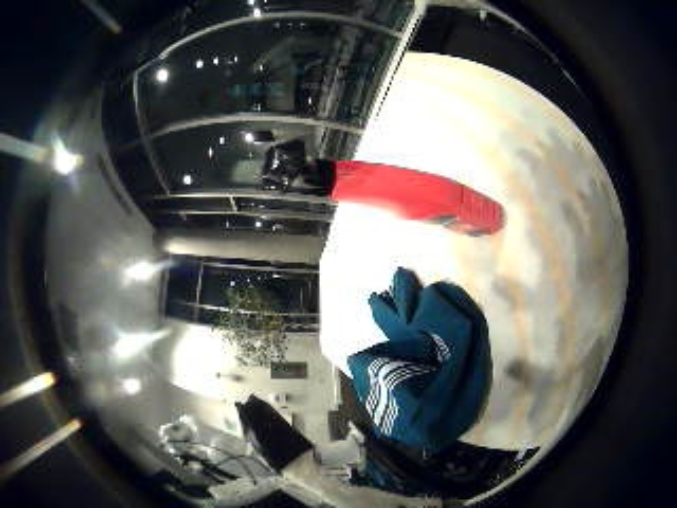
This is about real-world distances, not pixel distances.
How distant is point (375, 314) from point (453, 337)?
0.215 m

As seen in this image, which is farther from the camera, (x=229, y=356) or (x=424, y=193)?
(x=229, y=356)

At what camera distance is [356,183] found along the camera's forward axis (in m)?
0.119

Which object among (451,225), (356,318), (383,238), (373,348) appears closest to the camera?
(451,225)

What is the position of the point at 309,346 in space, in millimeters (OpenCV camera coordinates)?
(-542, 1995, 3024)

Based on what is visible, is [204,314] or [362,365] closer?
[362,365]

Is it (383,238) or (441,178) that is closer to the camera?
(441,178)

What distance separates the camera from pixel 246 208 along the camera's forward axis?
2.655 m

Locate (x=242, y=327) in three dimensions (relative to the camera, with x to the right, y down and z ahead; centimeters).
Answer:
(-139.9, 114.2, 204.0)

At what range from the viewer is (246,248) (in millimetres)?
2853

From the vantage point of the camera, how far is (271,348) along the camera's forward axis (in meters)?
2.029

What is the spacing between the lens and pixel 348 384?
7.496 feet

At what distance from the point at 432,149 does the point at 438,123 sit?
0.061 metres

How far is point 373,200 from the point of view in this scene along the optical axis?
129 millimetres

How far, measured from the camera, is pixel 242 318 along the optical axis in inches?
82.85

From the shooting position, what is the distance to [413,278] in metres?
0.306

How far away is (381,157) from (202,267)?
4719 millimetres

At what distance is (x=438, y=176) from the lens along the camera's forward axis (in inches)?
4.34

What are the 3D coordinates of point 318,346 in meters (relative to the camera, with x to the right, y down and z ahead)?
(-0.370, 2.019, 3.072)

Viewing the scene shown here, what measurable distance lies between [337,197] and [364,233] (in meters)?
0.488

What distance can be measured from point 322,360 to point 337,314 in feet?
9.196

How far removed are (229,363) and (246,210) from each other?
3.035 metres

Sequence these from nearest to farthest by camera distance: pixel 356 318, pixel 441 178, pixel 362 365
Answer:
pixel 441 178 → pixel 362 365 → pixel 356 318
